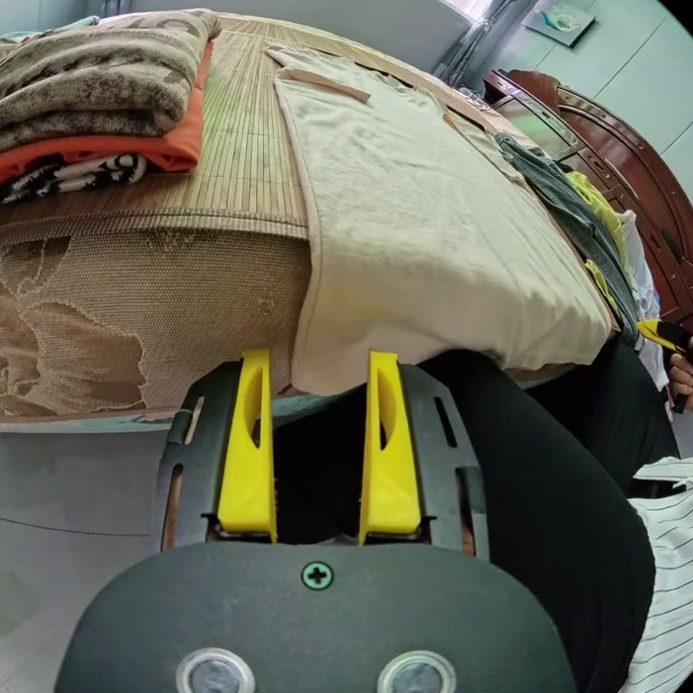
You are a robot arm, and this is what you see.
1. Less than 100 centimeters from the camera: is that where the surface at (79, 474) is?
yes
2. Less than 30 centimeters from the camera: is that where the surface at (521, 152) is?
no
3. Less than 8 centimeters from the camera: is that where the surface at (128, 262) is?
no
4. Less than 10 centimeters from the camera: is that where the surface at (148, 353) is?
no
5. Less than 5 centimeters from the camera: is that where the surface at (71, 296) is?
no
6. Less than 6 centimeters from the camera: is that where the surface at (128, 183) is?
no
